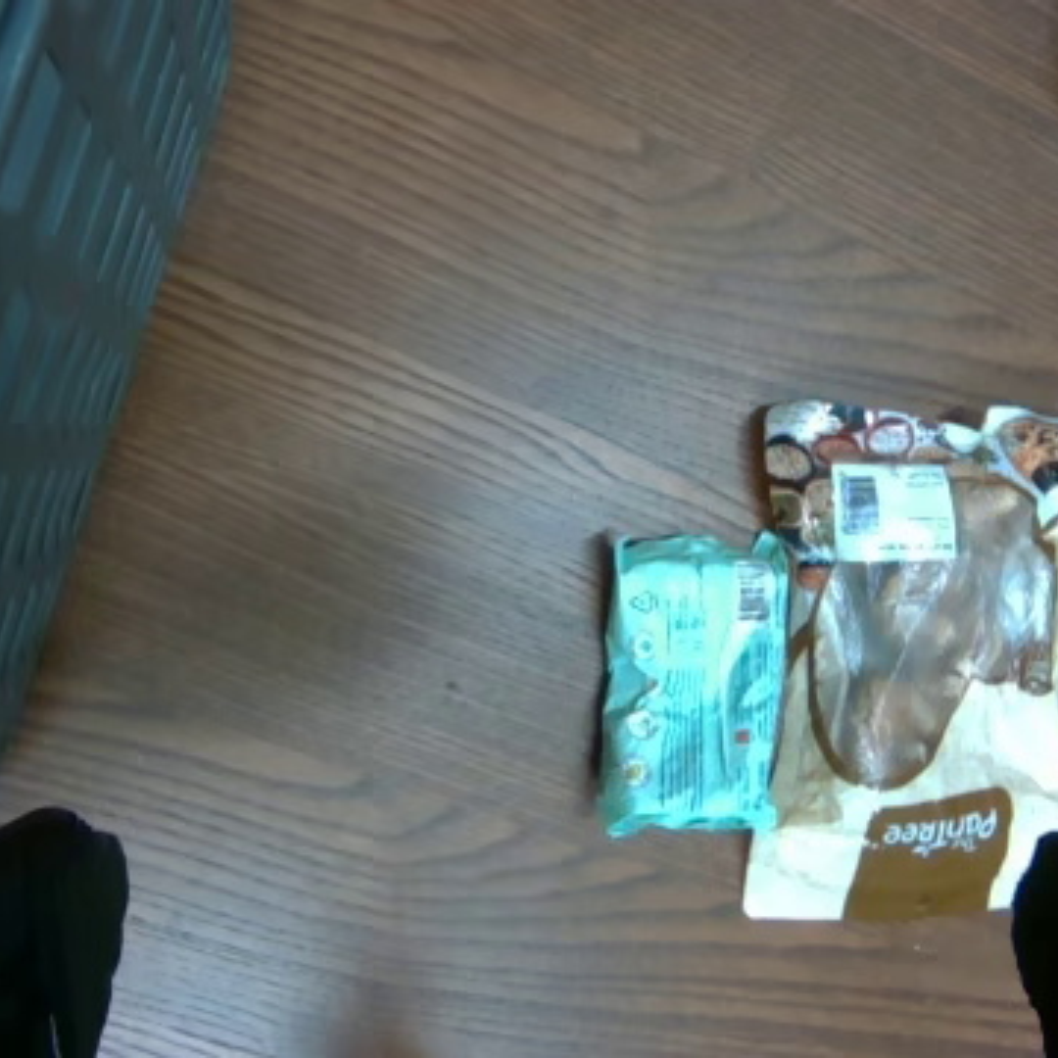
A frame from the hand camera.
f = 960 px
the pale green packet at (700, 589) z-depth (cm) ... 38
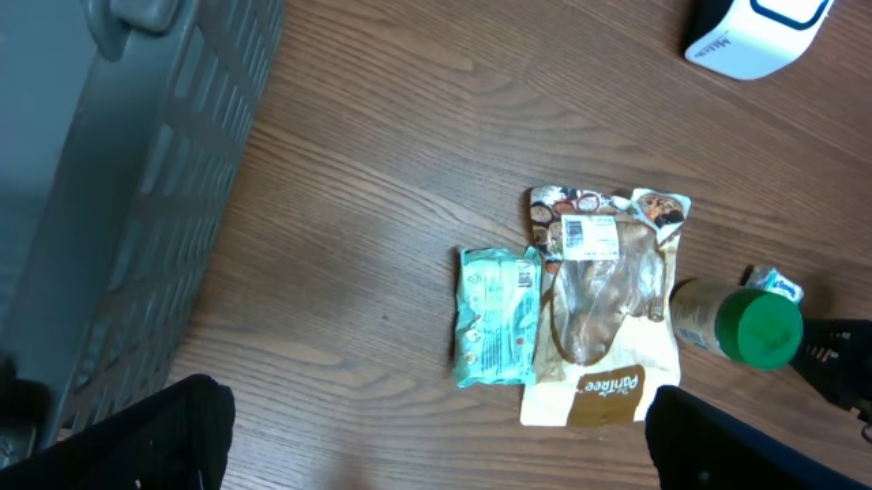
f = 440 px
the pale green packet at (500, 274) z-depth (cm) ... 38
